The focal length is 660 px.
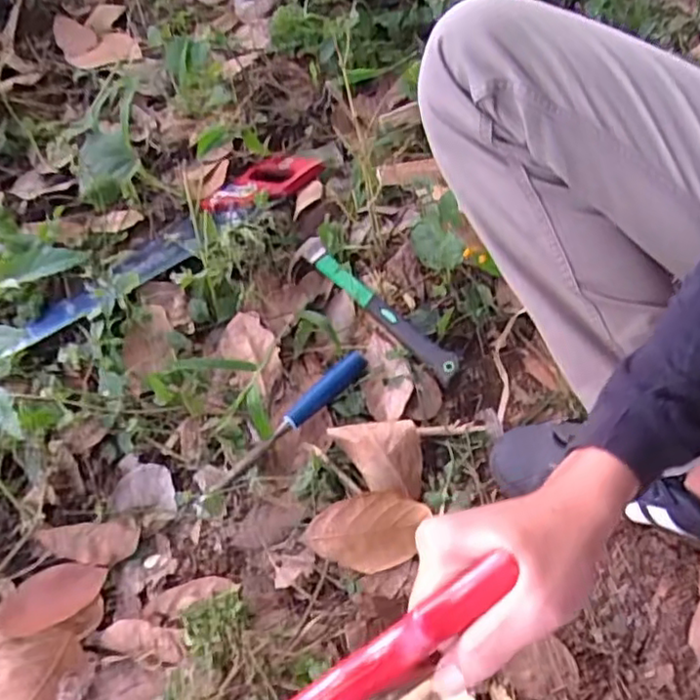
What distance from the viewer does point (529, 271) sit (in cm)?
52.8

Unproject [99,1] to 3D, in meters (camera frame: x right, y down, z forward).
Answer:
(-0.414, -0.582, 1.141)

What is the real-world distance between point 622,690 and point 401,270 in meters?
0.476

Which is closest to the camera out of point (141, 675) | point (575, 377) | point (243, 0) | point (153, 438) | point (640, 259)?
point (640, 259)

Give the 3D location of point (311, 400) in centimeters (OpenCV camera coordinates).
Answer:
(-3.8, 5.4, 70.5)

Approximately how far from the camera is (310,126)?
35.34 inches

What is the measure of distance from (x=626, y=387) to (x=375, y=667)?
0.193 meters

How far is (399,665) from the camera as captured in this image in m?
0.305

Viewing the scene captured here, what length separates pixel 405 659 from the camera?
1.000 ft

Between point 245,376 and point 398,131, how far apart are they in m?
0.382

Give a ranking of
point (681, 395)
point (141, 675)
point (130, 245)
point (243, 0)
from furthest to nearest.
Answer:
point (243, 0) > point (130, 245) > point (141, 675) > point (681, 395)

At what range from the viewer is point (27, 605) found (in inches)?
25.79

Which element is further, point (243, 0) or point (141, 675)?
point (243, 0)

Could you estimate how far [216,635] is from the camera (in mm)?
595

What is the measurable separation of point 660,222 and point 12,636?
659 mm

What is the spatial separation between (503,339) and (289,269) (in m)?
0.267

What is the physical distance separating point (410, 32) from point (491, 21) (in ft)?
1.717

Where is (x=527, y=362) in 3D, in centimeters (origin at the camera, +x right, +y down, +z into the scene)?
(20.1, 1.4, 72.8)

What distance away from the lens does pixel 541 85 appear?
439 millimetres

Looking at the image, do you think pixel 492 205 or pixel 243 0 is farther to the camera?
pixel 243 0

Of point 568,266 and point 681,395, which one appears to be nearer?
point 681,395

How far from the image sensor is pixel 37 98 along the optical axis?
1.017 meters

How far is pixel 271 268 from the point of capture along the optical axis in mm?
795
